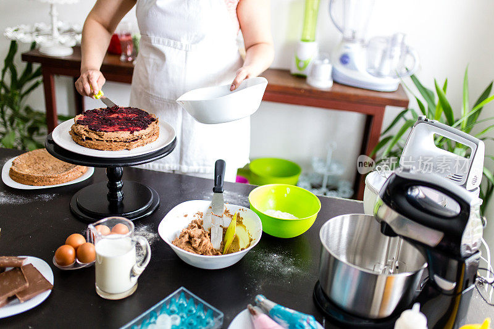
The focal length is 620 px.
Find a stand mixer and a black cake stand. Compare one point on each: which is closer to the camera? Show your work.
Stand mixer: at (415, 233), depth ≈ 119.9 cm
Black cake stand: at (115, 187), depth ≈ 158.1 cm
Compare the depths: 119.9 < 158.1
Closer: stand mixer
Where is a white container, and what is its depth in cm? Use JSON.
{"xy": [185, 220], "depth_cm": 147.5}
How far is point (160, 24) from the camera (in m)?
1.928
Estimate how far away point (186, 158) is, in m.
2.083
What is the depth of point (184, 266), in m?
1.402
